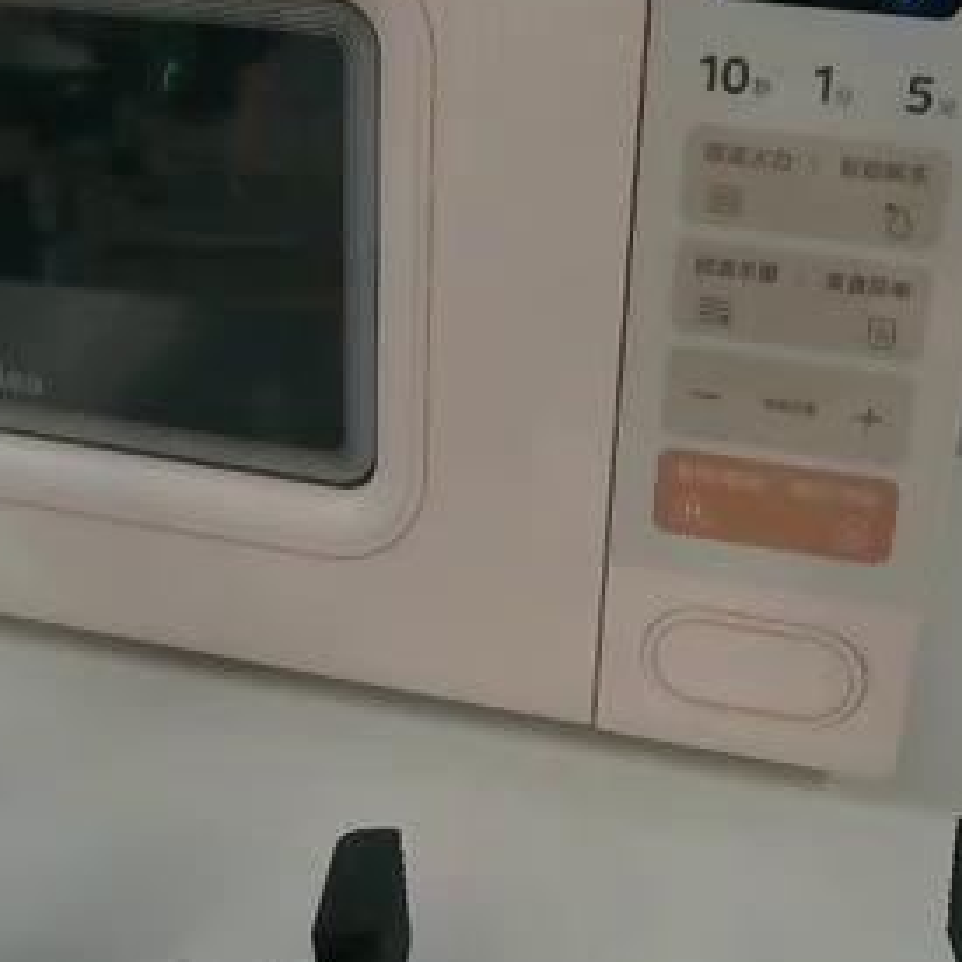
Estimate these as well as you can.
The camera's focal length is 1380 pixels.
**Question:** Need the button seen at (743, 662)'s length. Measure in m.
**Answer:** 0.056m.

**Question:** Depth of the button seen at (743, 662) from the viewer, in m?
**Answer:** 0.353m.

